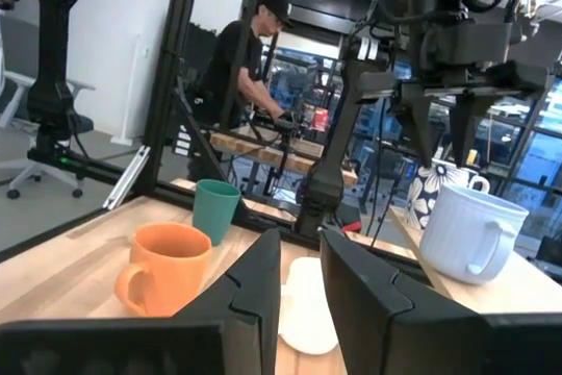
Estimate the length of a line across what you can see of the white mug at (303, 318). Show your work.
Actual span: about 10.7 cm
Endpoints: (291, 262), (311, 354)
Span in pixels = sqrt((311 - 291)^2 + (354 - 262)^2) = 94 px
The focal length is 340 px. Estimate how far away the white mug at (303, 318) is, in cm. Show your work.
Distance from the camera = focal length * actual span / span in pixels = 340 * 10.7 / 94 = 38.7 cm
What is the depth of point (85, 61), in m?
3.57
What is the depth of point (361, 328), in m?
0.07
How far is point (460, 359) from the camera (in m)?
0.04
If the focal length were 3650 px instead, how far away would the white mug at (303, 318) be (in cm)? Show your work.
Distance from the camera = focal length * actual span / span in pixels = 3650 * 10.7 / 94 = 415.5 cm
